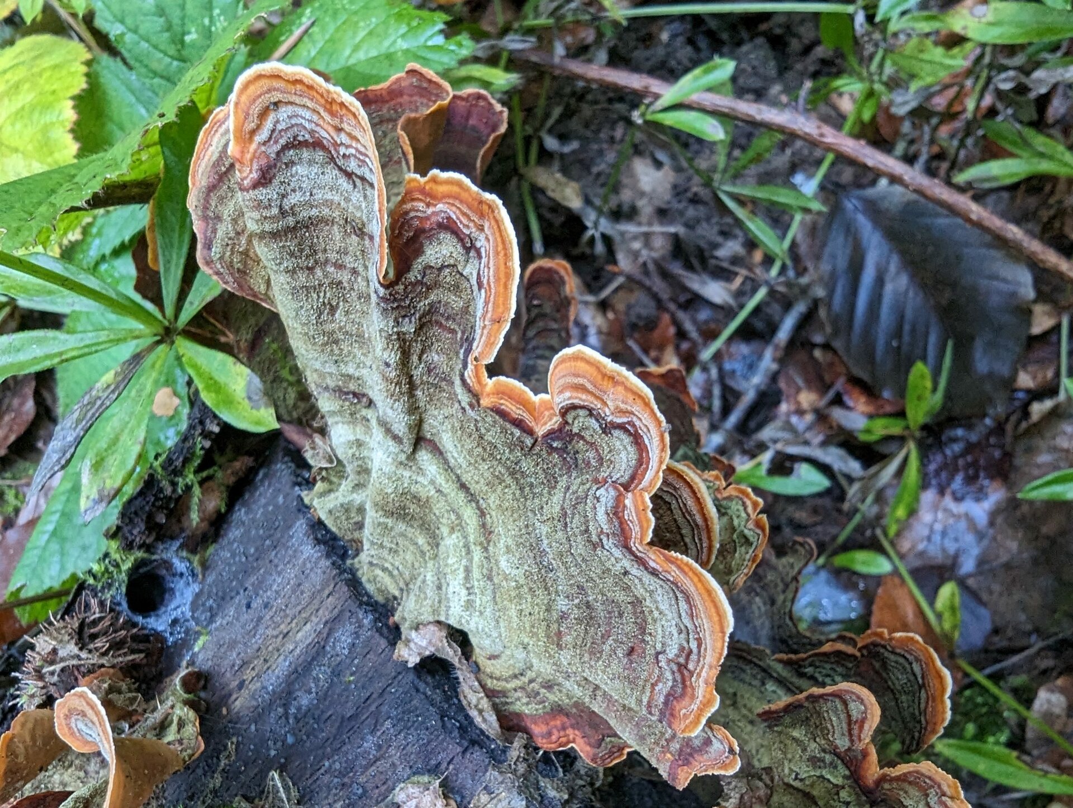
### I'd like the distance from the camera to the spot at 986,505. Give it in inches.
10.6

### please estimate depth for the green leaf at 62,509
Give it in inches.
7.4

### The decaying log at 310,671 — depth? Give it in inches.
6.4

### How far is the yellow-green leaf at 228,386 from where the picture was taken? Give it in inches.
6.4

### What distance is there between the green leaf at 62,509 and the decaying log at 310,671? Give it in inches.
2.5

